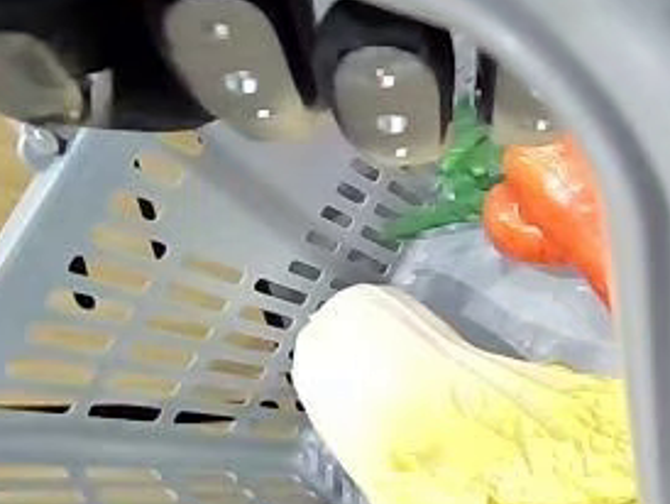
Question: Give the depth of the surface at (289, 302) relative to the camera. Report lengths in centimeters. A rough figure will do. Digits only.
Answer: 36

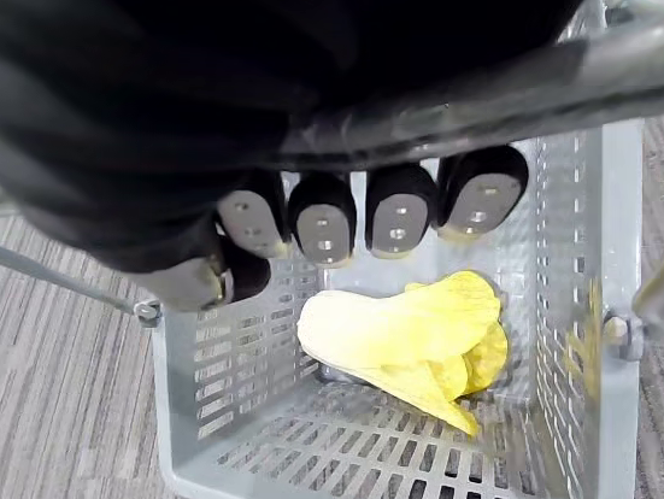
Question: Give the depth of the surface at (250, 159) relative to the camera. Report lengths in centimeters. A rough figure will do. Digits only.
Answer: 7

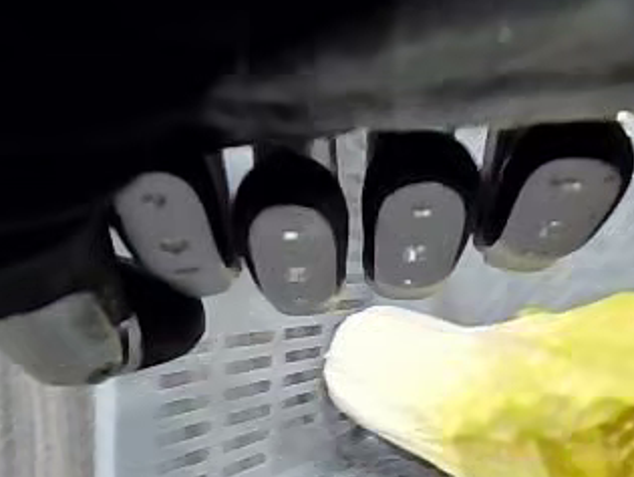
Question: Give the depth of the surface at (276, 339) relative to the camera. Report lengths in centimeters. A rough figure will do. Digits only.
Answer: 32

